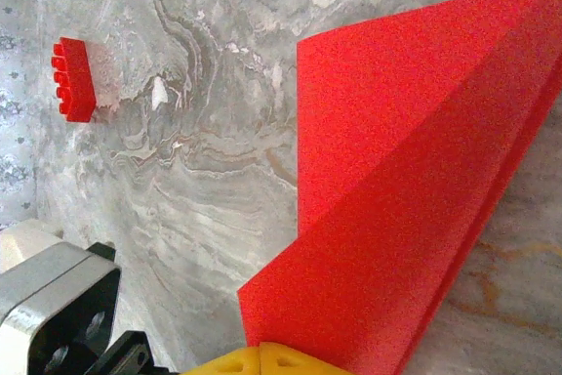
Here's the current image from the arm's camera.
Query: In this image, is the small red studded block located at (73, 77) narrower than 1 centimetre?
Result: No.
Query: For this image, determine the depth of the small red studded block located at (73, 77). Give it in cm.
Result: About 31.3 centimetres.
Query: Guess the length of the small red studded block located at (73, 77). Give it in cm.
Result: About 7.0 centimetres.
